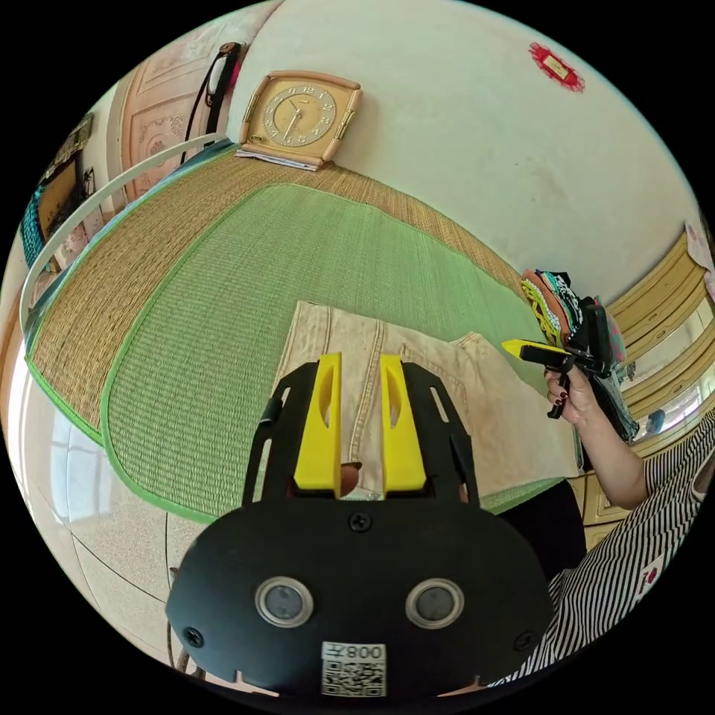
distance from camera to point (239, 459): 24.7 centimetres.
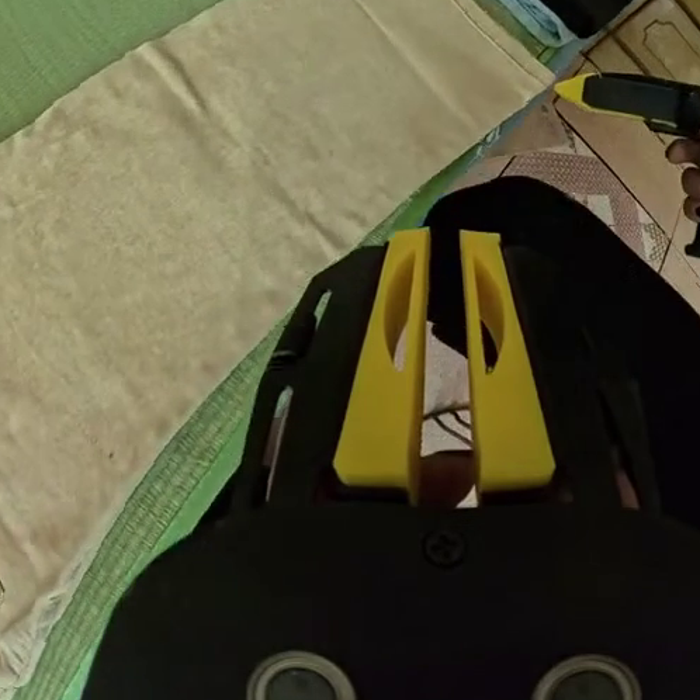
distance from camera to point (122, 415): 33.3 centimetres.
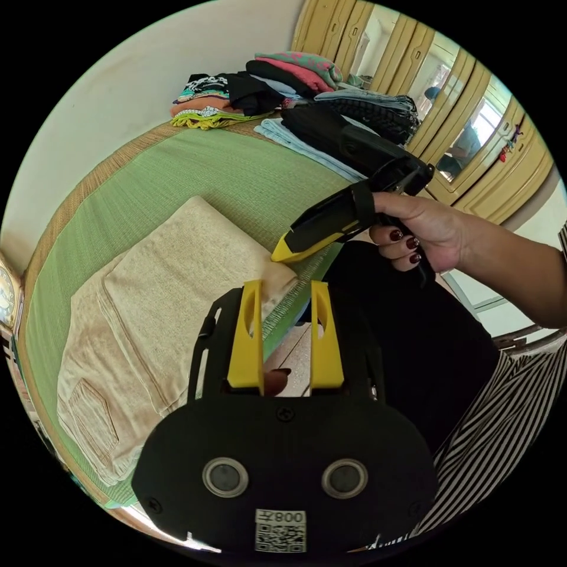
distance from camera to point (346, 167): 46.2 centimetres.
